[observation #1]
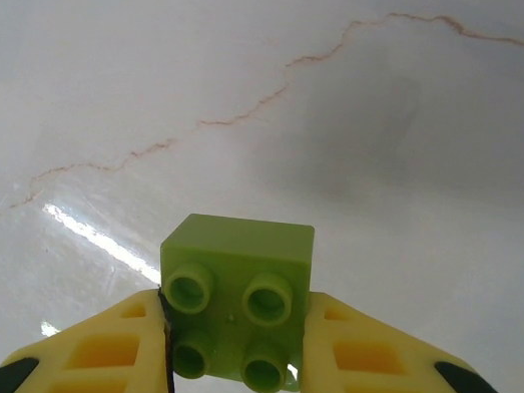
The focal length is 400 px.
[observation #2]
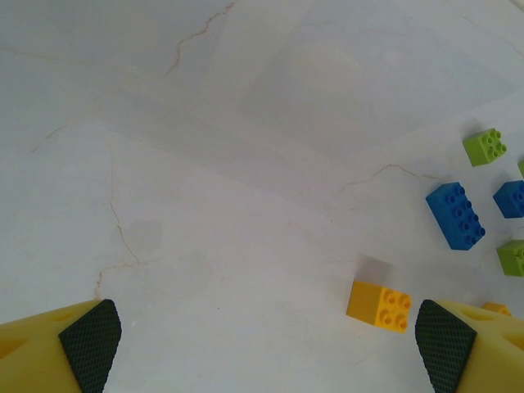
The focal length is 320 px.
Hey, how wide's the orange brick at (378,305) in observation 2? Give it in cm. Approximately 3.1 centimeters
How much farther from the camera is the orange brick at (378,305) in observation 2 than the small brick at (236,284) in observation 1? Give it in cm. 17.3 centimeters
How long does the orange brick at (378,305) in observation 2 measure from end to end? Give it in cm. Approximately 4.8 centimeters
